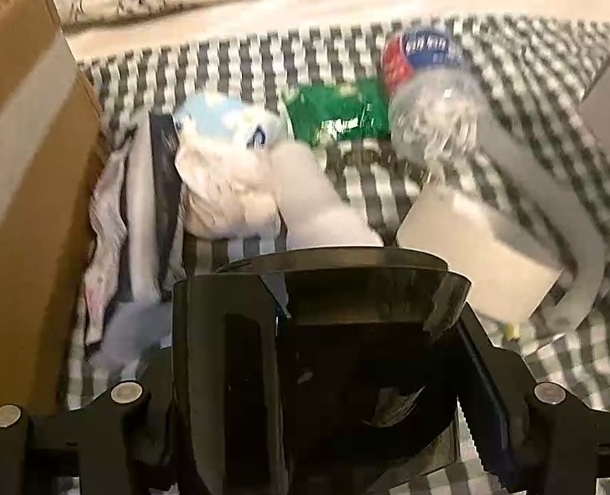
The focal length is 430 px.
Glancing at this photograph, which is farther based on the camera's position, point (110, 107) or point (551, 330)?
point (110, 107)

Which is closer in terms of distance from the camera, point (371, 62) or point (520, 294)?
point (520, 294)

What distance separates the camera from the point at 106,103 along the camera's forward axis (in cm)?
32.4

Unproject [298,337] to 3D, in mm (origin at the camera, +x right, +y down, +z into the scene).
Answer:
(-1, 16, 78)

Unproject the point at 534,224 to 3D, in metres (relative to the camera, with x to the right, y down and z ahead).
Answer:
(0.142, -0.012, 0.243)

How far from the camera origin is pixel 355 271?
82 millimetres

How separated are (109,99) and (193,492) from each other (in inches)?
13.32

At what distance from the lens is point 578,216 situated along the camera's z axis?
227 mm

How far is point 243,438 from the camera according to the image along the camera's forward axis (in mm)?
72

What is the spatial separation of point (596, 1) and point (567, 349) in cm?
46.2

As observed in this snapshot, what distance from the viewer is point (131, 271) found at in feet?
0.532

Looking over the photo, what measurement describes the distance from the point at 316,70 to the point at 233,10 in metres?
0.143

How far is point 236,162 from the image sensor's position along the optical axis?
21.1 cm

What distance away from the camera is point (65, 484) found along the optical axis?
17.4 cm

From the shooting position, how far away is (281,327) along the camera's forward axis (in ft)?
0.252

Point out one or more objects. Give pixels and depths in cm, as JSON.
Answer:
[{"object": "striped pouch", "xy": [136, 238], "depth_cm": 16.9}, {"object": "white tube", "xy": [326, 210], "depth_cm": 21.4}, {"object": "dark glossy case", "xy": [312, 386], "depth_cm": 7.8}, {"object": "plastic bottle", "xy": [431, 105], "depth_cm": 23.9}, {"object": "green packet", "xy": [336, 112], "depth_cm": 27.9}, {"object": "tape roll", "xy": [480, 263], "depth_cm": 16.5}]

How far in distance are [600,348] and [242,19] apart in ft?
1.336

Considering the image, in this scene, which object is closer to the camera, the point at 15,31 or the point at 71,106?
the point at 15,31
